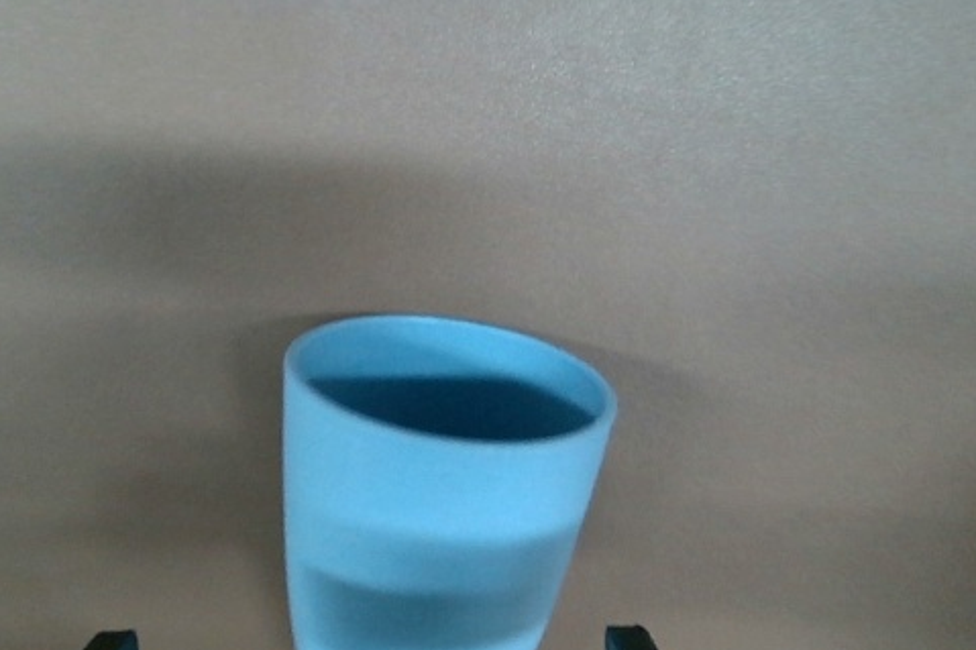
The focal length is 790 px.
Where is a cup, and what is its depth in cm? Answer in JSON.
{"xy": [418, 600], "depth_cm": 18.0}
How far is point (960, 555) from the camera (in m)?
0.236
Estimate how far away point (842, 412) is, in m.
0.225
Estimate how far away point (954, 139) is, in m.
0.202
